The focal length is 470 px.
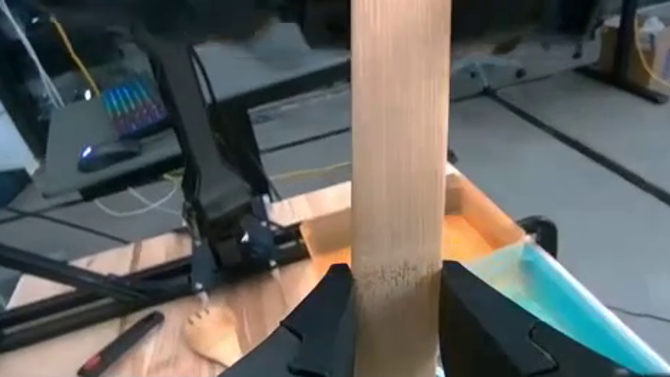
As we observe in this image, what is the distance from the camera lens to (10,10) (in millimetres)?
3064

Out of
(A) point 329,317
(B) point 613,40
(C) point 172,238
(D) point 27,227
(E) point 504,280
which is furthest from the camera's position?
(B) point 613,40

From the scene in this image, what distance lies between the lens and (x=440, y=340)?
9.3cm

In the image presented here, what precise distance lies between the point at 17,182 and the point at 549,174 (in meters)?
2.508

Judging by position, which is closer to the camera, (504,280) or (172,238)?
(504,280)

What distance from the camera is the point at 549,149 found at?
8.210ft

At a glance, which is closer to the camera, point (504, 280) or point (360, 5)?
point (360, 5)

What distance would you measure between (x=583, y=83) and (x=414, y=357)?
141.29 inches

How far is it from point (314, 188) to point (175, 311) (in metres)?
1.960

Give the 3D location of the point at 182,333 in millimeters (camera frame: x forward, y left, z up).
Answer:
(612, 200, -190)

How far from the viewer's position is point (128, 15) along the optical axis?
0.158 meters

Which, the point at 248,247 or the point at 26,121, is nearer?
the point at 248,247

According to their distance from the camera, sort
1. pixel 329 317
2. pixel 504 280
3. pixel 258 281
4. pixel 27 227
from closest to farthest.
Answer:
pixel 329 317 < pixel 504 280 < pixel 258 281 < pixel 27 227

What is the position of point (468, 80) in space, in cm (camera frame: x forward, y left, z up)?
(347.9, -101.1, 80.7)

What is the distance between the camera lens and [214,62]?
1235 mm

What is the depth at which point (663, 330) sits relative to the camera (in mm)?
1412

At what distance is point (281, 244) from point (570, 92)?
2996mm

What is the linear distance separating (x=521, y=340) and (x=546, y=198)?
2.283 meters

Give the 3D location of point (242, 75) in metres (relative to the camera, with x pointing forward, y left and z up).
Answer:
(1.102, 0.215, 0.264)

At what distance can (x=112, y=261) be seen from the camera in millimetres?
780

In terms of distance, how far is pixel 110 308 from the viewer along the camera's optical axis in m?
0.657

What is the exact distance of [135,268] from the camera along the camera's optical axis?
0.751 m

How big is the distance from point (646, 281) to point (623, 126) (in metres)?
1.301
